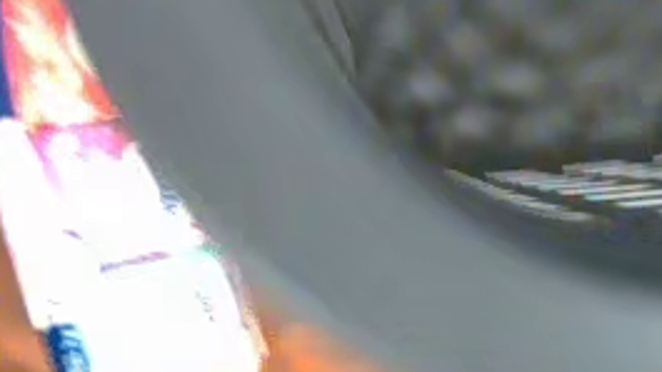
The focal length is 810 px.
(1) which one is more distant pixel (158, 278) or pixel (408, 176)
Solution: Checking pixel (158, 278) against pixel (408, 176), the farther from the camera turns out to be pixel (158, 278).
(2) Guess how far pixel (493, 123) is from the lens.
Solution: The distance from the camera to pixel (493, 123) is 0.333 m.
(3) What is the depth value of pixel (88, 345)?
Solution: In this image, the depth of pixel (88, 345) is roughly 0.302 m.
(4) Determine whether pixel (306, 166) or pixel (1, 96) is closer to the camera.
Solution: Of pixel (1, 96) and pixel (306, 166), the one nearer the lens is pixel (306, 166).
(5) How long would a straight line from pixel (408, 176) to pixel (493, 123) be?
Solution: A string stretched from pixel (408, 176) to pixel (493, 123) would measure 0.257 m.
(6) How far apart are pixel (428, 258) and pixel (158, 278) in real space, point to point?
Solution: Pixel (158, 278) lies at a distance from pixel (428, 258) of about 0.235 m.
